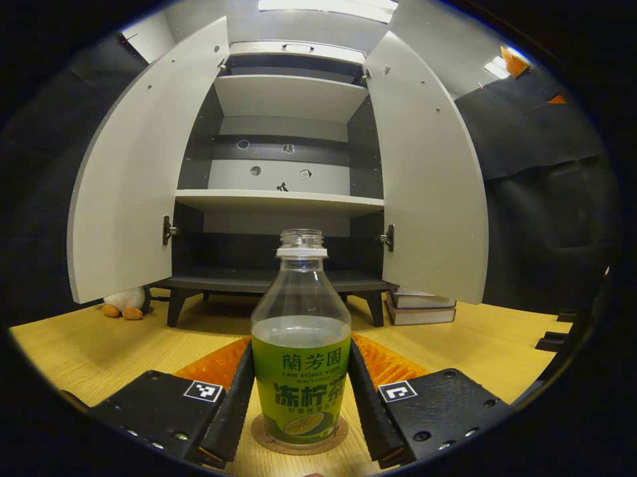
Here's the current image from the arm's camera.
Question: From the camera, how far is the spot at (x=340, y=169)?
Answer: 70.1 cm

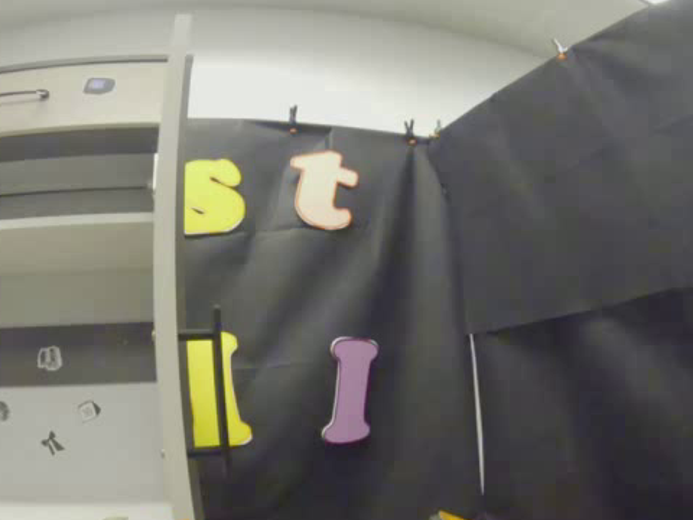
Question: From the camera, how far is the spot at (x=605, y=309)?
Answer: 85.5 cm

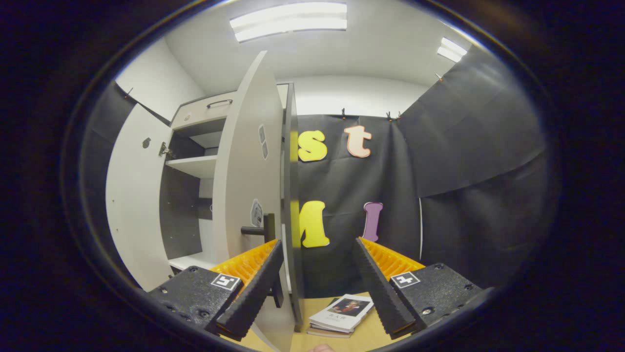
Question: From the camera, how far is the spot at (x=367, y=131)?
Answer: 100.2 cm

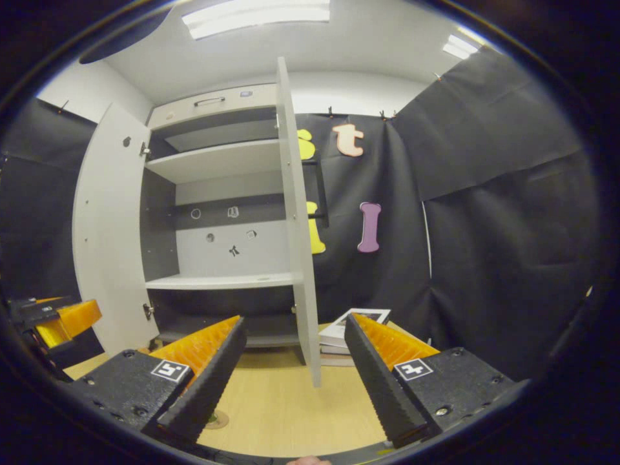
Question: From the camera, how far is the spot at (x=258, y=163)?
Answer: 68.9 cm

